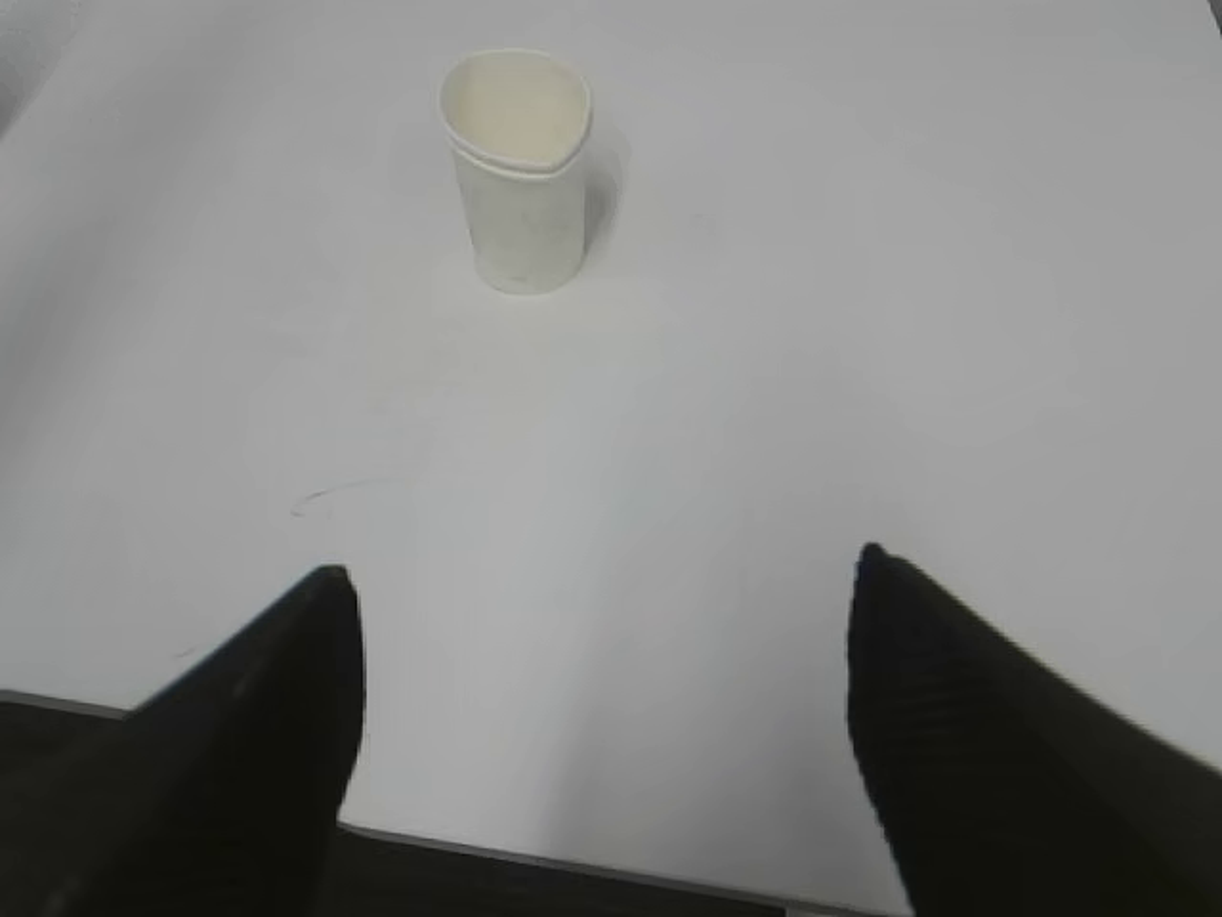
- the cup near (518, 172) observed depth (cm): 38.1
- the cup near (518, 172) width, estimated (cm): 5.5
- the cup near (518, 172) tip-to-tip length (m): 0.107
